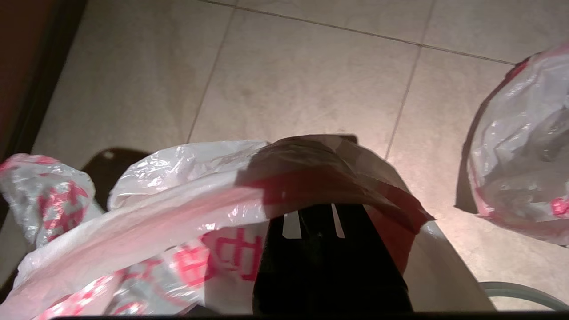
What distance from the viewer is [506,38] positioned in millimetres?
398

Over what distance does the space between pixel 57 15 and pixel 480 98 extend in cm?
71.4

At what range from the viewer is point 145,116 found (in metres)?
0.491

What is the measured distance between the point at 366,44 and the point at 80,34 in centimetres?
52.5

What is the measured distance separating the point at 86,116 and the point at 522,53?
0.701 meters

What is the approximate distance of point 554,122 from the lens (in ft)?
1.070

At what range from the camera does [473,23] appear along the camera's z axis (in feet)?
1.342

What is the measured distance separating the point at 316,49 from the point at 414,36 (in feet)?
0.478

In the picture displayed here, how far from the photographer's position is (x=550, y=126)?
1.070ft

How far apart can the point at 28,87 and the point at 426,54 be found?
66.6 cm

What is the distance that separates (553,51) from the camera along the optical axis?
345mm

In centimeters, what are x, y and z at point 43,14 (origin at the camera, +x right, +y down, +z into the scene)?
(-41.9, -25.4, 49.6)

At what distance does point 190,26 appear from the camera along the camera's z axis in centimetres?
49.8

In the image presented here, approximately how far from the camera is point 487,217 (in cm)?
31.3

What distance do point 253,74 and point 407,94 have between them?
238mm

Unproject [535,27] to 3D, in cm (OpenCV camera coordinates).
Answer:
(34.6, -18.3, 39.2)

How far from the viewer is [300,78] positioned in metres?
0.449

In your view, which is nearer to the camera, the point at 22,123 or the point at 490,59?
the point at 490,59

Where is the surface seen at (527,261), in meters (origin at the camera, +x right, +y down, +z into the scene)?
(0.308, 0.128, 0.359)

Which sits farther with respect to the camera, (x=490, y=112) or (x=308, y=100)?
(x=308, y=100)
